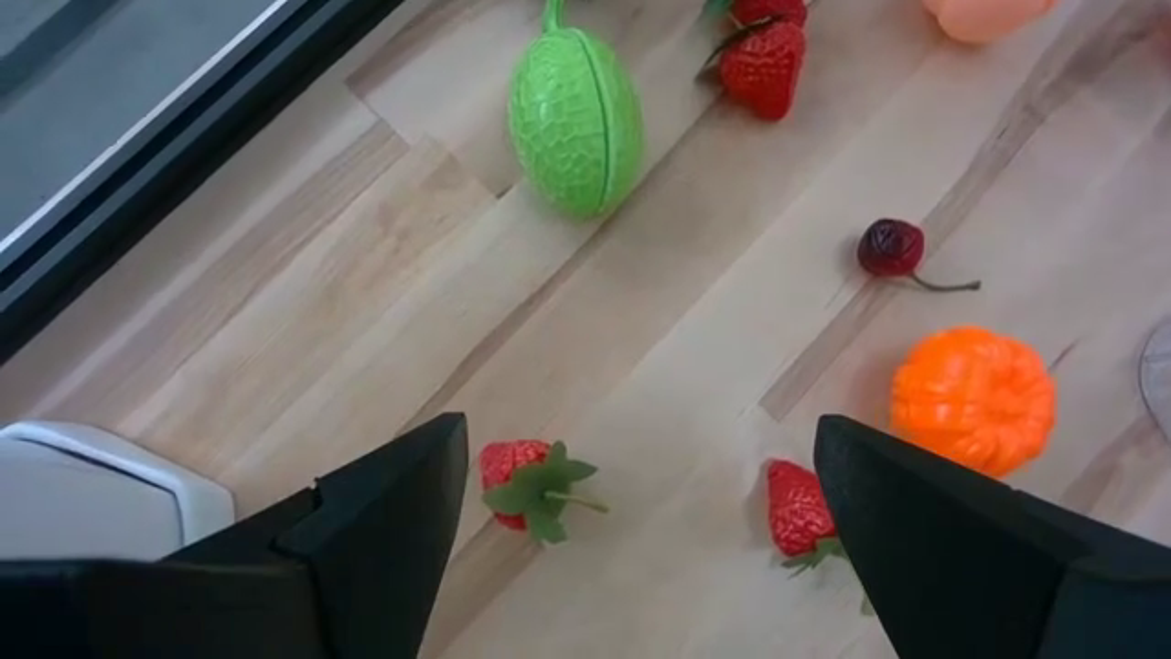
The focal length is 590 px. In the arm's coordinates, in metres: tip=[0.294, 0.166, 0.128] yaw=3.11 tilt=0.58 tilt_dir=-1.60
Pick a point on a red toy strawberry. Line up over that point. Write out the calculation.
Red toy strawberry: pixel (531, 475)
Spot straight below the gripper: (618, 459)
Gap right in the picture ≈ -0.030 m
Gap up in the picture ≈ -0.006 m
Picture right, in the arm's axes = (cos(yaw), sin(yaw)) = (cos(3.11), sin(3.11)) = (-1.000, 0.032)
Picture up, in the arm's axes = (-sin(yaw), cos(yaw)) = (-0.032, -1.000)
Move = gap right × picture right + gap up × picture up = -0.030 × (-1.000, 0.032) + (-0.006) × (-0.032, -1.000) = (0.030, 0.005) m
Goal = tip + move = (0.294, 0.166) + (0.030, 0.005) = (0.324, 0.171) m
Distance to move = √(0.030² + 0.005²) = 0.030 m
Lined up before the move (within 0.02 m)? 0.030 ≥ 0.02, so no
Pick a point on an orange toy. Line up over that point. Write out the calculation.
Orange toy: pixel (974, 405)
Spot straight below the gripper: (618, 459)
Gap right in the picture ≈ 0.117 m
Gap up in the picture ≈ 0.016 m
Picture right, in the arm's axes = (cos(yaw), sin(yaw)) = (cos(3.11), sin(3.11)) = (-1.000, 0.032)
Picture up, in the arm's axes = (-sin(yaw), cos(yaw)) = (-0.032, -1.000)
Move = gap right × picture right + gap up × picture up = 0.117 × (-1.000, 0.032) + 0.016 × (-0.032, -1.000) = (-0.118, -0.012) m
Goal = tip + move = (0.294, 0.166) + (-0.118, -0.012) = (0.176, 0.154) m
Distance to move = √((-0.118)² + (-0.012)²) = 0.119 m
Lined up before the move (within 0.02 m)? 0.119 ≥ 0.02, so no
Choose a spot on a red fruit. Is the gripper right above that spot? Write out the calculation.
Red fruit: pixel (762, 57)
Spot straight below the gripper: (618, 459)
Gap right in the picture ≈ 0.055 m
Gap up in the picture ≈ 0.149 m
Picture right, in the arm's axes = (cos(yaw), sin(yaw)) = (cos(3.11), sin(3.11)) = (-1.000, 0.032)
Picture up, in the arm's axes = (-sin(yaw), cos(yaw)) = (-0.032, -1.000)
Move = gap right × picture right + gap up × picture up = 0.055 × (-1.000, 0.032) + 0.149 × (-0.032, -1.000) = (-0.060, -0.147) m
Goal = tip + move = (0.294, 0.166) + (-0.060, -0.147) = (0.234, 0.019) m
Distance to move = √((-0.060)² + (-0.147)²) = 0.159 m
Lined up (within 0.02 m)? 0.159 ≥ 0.02, so no
